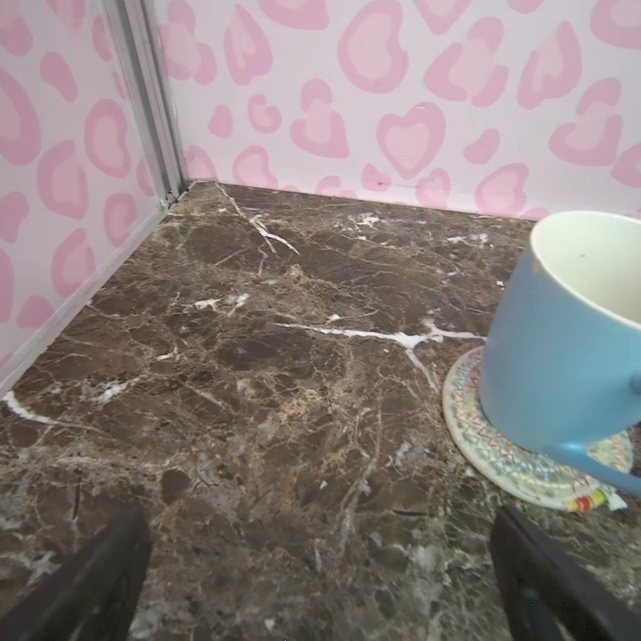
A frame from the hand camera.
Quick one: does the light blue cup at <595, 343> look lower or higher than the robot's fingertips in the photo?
higher
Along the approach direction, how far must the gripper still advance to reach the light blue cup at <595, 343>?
2.2 inches
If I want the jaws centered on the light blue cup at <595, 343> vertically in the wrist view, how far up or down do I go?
0.7 inches up
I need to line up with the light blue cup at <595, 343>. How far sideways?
4.3 inches to the right
